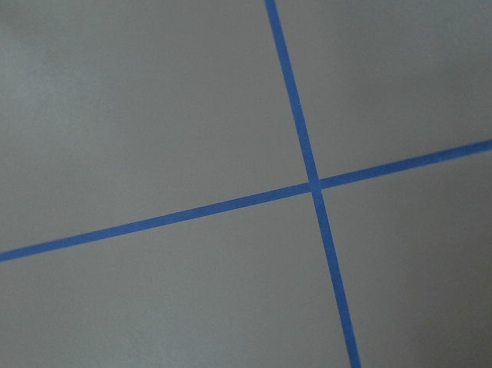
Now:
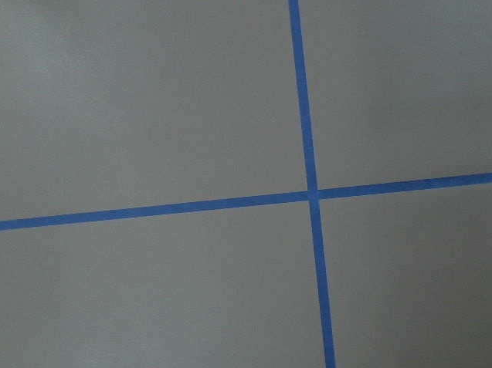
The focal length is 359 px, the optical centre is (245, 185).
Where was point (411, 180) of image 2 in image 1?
[412, 157]
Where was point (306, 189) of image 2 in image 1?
[307, 180]
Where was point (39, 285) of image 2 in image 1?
[52, 311]
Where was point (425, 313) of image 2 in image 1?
[443, 290]
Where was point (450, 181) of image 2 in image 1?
[452, 153]
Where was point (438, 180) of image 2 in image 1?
[439, 154]
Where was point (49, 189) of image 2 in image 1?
[49, 214]
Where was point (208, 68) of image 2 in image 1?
[192, 71]
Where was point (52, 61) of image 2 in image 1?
[34, 85]
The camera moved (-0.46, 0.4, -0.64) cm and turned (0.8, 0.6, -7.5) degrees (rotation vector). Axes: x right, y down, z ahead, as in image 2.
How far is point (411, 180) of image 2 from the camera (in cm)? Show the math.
Same point in image 1: (412, 157)
Lens distortion: small
Corrected for the turn = (412, 157) rotated by (-0.8, -0.6, 7.5) degrees = (409, 184)
Disparity in y = 184 − 180 = 4 px, too small to triangulate
Depth by eye ≈ 35.6 cm
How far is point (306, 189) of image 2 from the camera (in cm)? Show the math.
Same point in image 1: (307, 180)
Lens distortion: small
Corrected for the turn = (307, 180) rotated by (-0.8, -0.6, 7.5) degrees = (303, 193)
Disparity in y = 193 − 189 = 4 px, too small to triangulate
Depth by eye ≈ 36.5 cm
